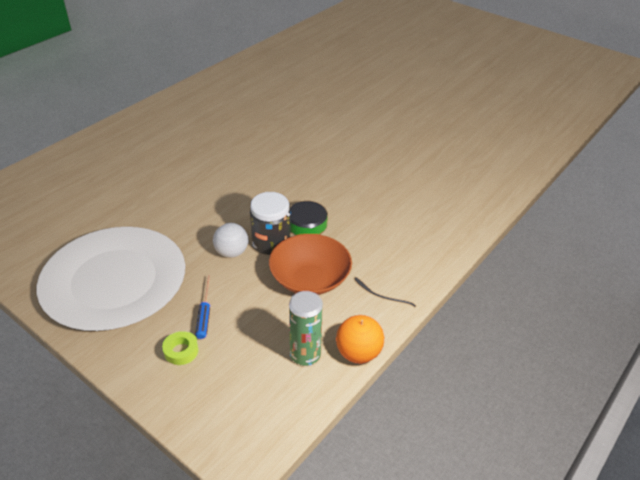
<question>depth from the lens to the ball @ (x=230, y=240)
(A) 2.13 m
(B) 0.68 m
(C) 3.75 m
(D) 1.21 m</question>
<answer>D</answer>
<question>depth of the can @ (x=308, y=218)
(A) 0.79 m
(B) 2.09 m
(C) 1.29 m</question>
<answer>C</answer>
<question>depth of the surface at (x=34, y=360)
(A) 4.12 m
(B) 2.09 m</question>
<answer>B</answer>
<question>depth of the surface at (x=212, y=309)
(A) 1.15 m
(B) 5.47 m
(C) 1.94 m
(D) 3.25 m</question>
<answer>A</answer>
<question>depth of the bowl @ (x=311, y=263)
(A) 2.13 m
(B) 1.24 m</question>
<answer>B</answer>
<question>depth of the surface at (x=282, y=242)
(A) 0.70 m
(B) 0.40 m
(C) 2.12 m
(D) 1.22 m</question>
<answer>D</answer>
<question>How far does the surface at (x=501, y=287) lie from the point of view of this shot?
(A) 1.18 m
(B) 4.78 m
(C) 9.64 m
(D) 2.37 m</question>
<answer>D</answer>
